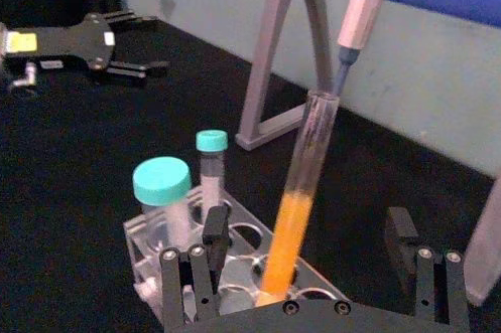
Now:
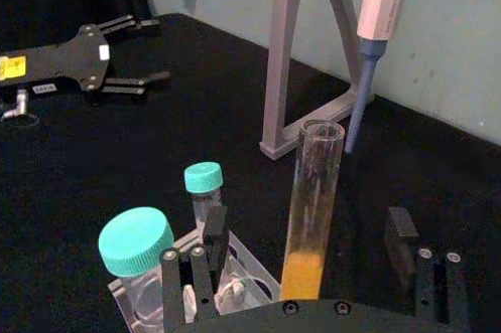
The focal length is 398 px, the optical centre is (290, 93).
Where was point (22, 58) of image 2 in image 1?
[33, 35]
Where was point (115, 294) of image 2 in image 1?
[130, 231]
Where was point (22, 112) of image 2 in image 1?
[31, 82]
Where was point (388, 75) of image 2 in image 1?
[350, 89]
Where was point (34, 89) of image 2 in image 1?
[42, 63]
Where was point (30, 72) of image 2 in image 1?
[41, 48]
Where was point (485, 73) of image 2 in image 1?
[430, 91]
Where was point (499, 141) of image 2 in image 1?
[437, 148]
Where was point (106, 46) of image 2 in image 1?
[111, 34]
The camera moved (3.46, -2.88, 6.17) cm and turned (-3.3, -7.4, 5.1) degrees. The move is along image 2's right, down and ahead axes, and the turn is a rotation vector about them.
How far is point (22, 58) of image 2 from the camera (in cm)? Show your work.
Same point in image 1: (33, 35)
Lens distortion: small
Without the rotation = (33, 35) rotated by (3.3, 7.4, -5.1) degrees = (94, 36)
Parallax in x = 94 − 22 = 72 px
Pixels from centre = 94 − 290 = -196 px
Depth = (focal length × move right − pixels from centre × move ahead) / parallax = (398 × 3.46 − (-196) × 6.17) / 72 = (1377.08 − (-1209.32)) / 72 = 2586.4 / 72 = 35.9 cm
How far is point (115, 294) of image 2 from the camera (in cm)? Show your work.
Same point in image 1: (130, 231)
Lens distortion: small
Without the rotation = (130, 231) rotated by (3.3, 7.4, -5.1) degrees = (200, 212)
Parallax in x = 200 − 115 = 85 px
Pixels from centre = 200 − 290 = -90 px
Depth = (focal length × move right − pixels from centre × move ahead) / parallax = (398 × 3.46 − (-90) × 6.17) / 85 = (1377.08 − (-555.3)) / 85 = 1932.38 / 85 = 22.7 cm
